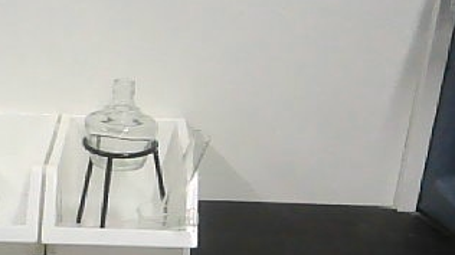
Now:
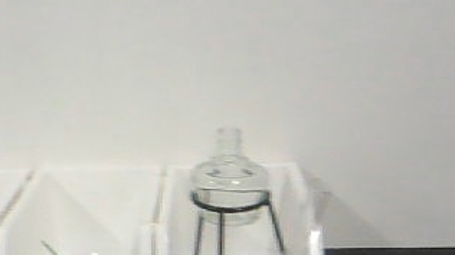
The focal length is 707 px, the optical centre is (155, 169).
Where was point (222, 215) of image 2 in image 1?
[110, 160]
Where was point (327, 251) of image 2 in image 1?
[202, 199]
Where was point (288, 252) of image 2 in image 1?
[167, 197]
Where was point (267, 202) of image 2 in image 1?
[153, 150]
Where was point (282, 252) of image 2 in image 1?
[162, 196]
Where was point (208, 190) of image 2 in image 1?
[99, 137]
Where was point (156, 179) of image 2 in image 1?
[49, 124]
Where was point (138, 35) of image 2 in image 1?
out of view
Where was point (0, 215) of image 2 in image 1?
out of view
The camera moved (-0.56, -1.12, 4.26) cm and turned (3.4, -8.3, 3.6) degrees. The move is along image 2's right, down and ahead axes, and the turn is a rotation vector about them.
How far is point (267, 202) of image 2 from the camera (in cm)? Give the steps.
Same point in image 1: (153, 150)
Lens distortion: small
With the camera's turn undone = (153, 150) rotated by (-3.4, 8.3, -3.6) degrees = (256, 189)
Disparity in y = 189 - 202 = -13 px
Pixels from centre = 189 - 169 = 20 px
Depth = (focal length * move down - pixels from centre * move ahead) / disparity = (707 * (-1.12) - 20 * 4.26) / (-13) = (-791.84 - 85.2) / (-13) = -877.04 / (-13) = 67.5 cm
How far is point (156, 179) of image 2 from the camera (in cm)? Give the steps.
Same point in image 1: (49, 124)
Lens distortion: small
With the camera's turn undone = (49, 124) rotated by (-3.4, 8.3, -3.6) degrees = (151, 170)
Disparity in y = 170 - 179 = -9 px, too small to triangulate
Depth: about 81.5 cm
